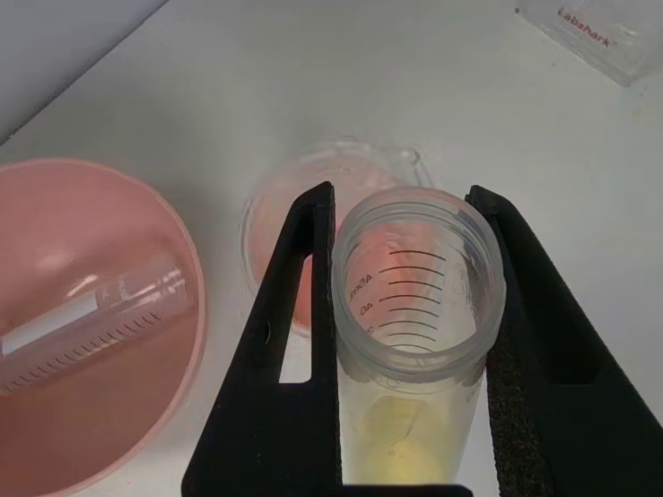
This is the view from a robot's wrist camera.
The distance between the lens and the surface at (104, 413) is 30.4 cm.
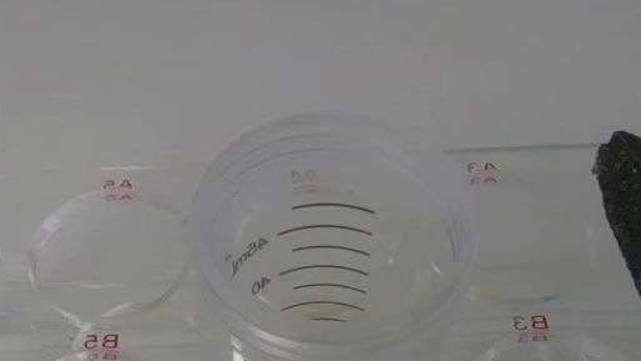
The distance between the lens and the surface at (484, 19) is 32.3 cm.
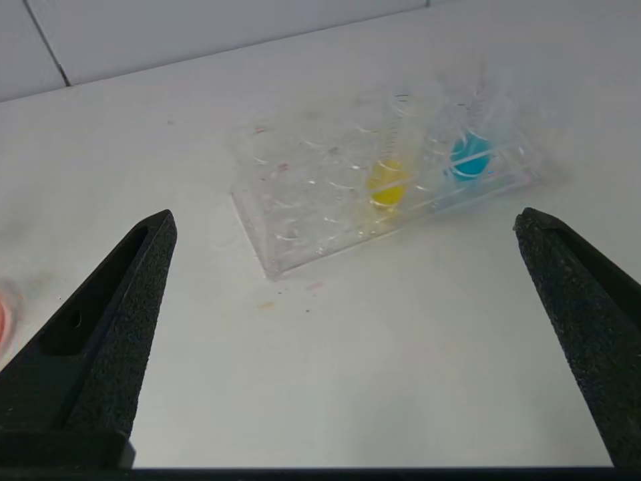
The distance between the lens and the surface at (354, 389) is 27.8 cm.
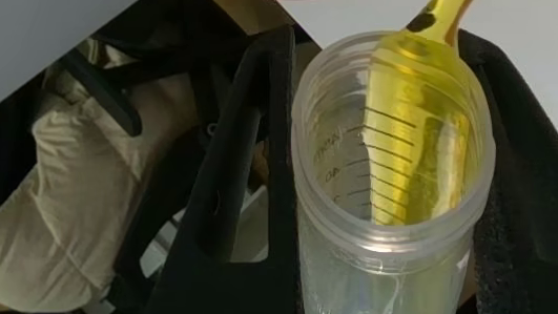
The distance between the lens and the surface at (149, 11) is 101.9 cm.
